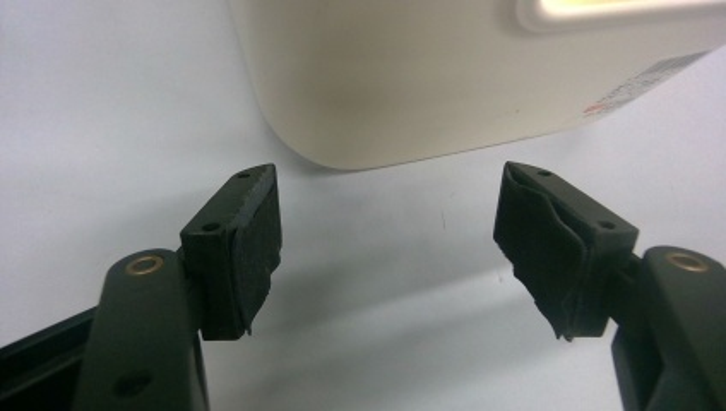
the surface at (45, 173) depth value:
0.125 m
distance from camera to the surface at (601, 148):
0.182 m
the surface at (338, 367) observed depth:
0.123 m
